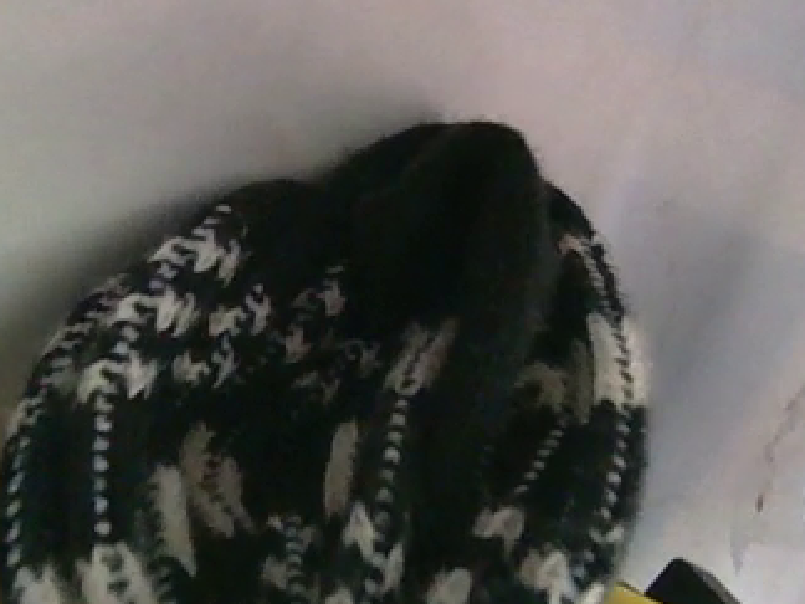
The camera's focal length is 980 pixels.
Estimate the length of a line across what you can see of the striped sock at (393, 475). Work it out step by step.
True size ≈ 4.4 cm
Opposite edges: (1, 475), (642, 475)
Apparent size = 642 − 1 = 641 px
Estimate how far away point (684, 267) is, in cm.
15.3
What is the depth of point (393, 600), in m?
0.064
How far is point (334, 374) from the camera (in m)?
0.086
